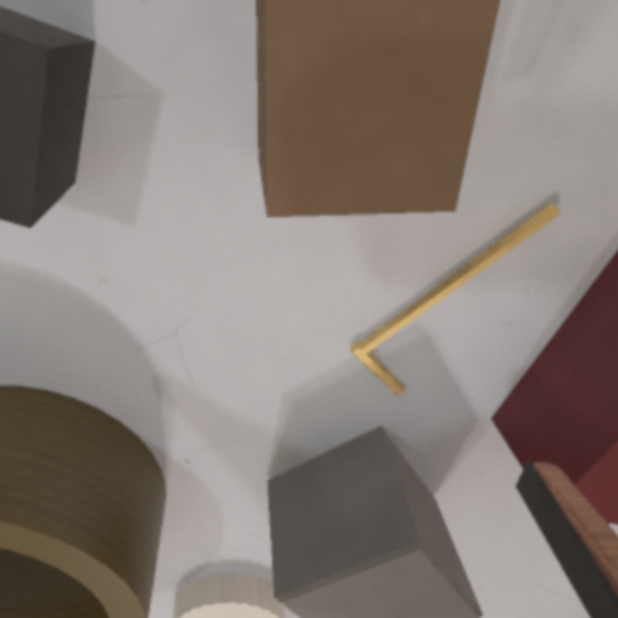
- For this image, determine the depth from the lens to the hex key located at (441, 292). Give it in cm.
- 14 cm.
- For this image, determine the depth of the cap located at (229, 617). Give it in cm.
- 20 cm.
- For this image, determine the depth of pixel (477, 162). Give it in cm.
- 13 cm.
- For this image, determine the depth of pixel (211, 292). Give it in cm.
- 14 cm.
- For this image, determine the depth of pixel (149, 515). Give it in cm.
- 15 cm.
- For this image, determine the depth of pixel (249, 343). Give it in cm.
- 15 cm.
